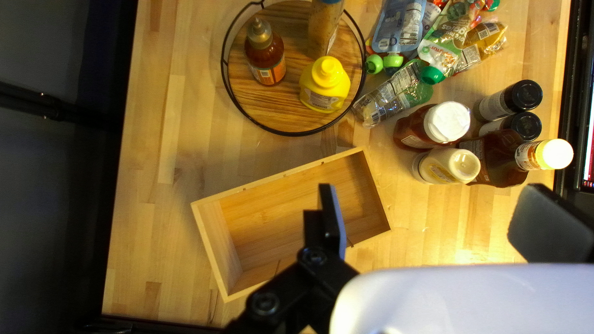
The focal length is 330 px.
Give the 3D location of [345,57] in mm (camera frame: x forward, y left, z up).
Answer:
(551, -85, 195)

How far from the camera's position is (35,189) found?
1.940 ft

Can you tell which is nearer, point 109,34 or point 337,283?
point 337,283

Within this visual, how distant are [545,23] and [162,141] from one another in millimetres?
705

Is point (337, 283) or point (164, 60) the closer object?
point (337, 283)

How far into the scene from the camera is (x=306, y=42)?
552 millimetres

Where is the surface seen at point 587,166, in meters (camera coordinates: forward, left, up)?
(0.551, -0.497, 0.011)

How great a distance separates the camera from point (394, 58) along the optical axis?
536mm

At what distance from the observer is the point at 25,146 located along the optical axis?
0.568 meters

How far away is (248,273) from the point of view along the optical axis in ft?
1.755

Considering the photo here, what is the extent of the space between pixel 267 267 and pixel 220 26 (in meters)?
0.429

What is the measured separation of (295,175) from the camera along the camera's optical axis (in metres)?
0.563

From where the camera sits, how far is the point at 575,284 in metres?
0.076

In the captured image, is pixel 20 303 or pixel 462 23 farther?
pixel 20 303

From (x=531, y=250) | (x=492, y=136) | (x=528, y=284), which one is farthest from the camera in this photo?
(x=492, y=136)

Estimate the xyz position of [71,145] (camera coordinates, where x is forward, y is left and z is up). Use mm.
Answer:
(669, 461, 57)

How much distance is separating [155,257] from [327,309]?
0.549m

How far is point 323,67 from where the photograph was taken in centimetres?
40.1

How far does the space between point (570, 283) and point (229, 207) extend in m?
0.518

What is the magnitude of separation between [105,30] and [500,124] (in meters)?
0.826

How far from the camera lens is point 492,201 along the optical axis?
565mm

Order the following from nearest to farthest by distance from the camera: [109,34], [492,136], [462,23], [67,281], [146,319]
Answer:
[492,136], [462,23], [146,319], [67,281], [109,34]
